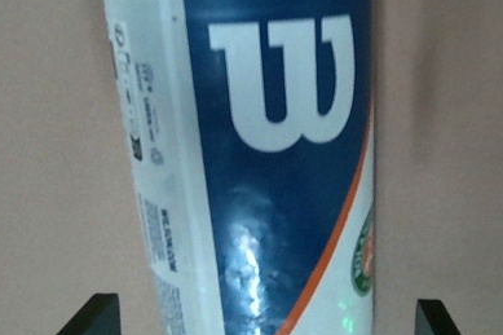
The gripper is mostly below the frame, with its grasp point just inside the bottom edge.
the move, not forward, that aims the claw at the blue-and-white cylindrical tennis ball can?
=> Left by 0.0 centimeters, then up by 4.8 centimeters.
